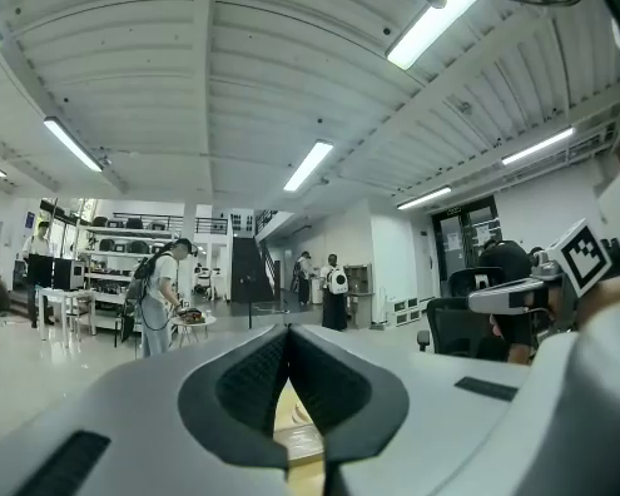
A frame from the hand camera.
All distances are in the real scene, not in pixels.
Query: What is the direct line distance between the point at 345,60 and the point at 242,117?
Result: 4.0 feet
Query: At what distance from the camera does the point at 266,110 appear?
Result: 5.6 feet
Query: Calculate the distance from the point at 449,204 to the point at 428,83.
Result: 12.0 feet
